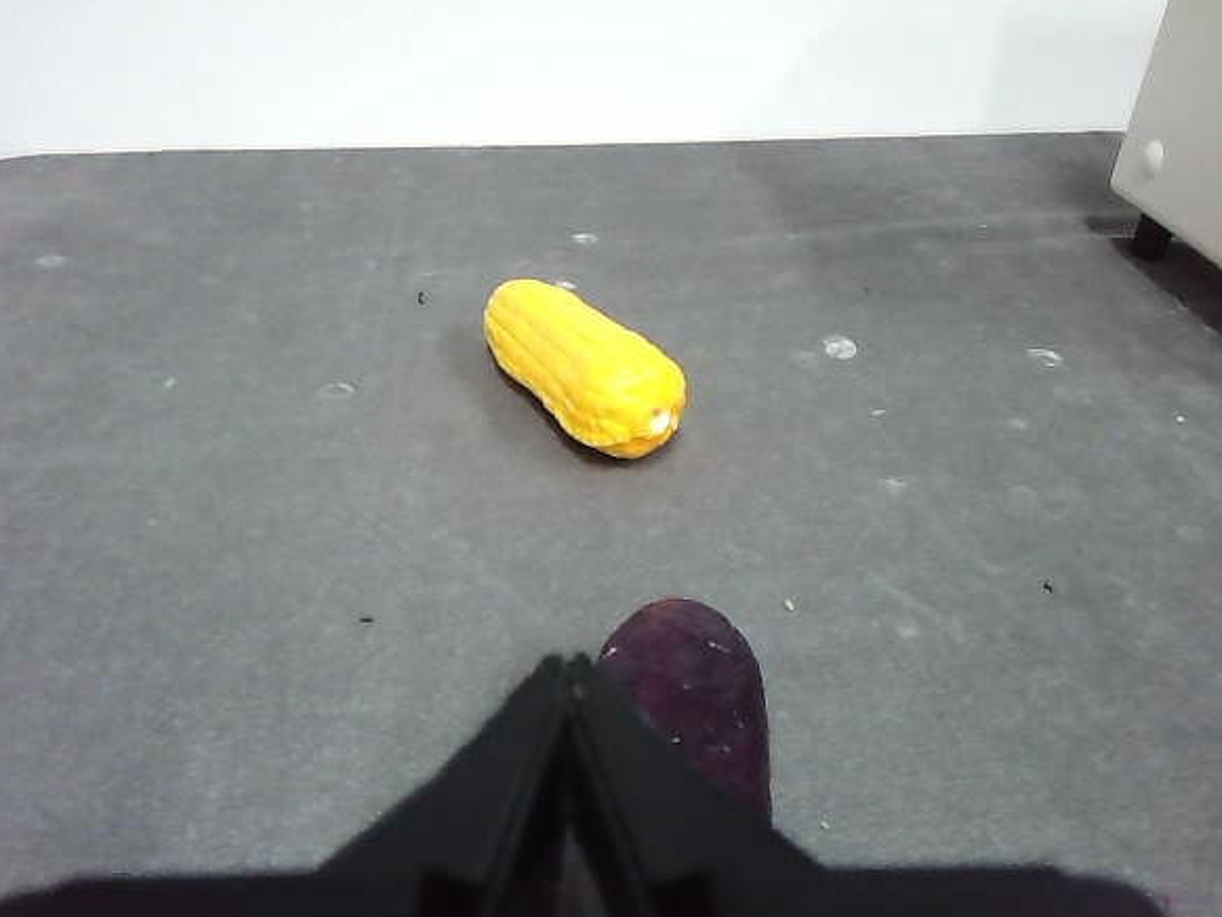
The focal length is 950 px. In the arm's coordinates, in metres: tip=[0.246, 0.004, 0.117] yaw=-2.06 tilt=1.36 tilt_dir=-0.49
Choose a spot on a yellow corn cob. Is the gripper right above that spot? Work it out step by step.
Yellow corn cob: at (613, 388)
Spot straight below the gripper: below the image
Error right in the image ≈ 0.018 m
Error up in the image ≈ 0.230 m
Image right, in the arm's axes = (cos(yaw), sin(yaw)) = (cos(-2.06), sin(-2.06)) = (-0.470, -0.883)
Image up, in the arm's axes = (-sin(yaw), cos(yaw)) = (0.883, -0.470)
Move = error right × image right + error up × image up = 0.018 × (-0.470, -0.883) + 0.230 × (0.883, -0.470) = (0.195, -0.124) m
New position = tip + move = (0.246, 0.004) + (0.195, -0.124) = (0.441, -0.120) m
Distance to move = √(0.195² + (-0.124)²) = 0.231 m
Lined up (within 0.02 m)? 0.231 ≥ 0.02, so no
